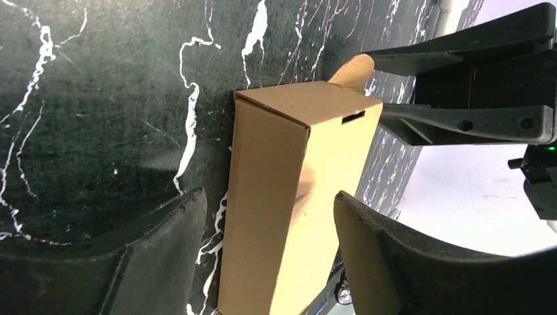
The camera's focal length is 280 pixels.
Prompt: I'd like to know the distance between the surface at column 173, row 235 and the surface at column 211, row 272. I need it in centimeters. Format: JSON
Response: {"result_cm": 12.0}

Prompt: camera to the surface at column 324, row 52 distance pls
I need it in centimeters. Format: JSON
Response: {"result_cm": 20.7}

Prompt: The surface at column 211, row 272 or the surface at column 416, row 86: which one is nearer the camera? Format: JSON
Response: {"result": "surface at column 211, row 272"}

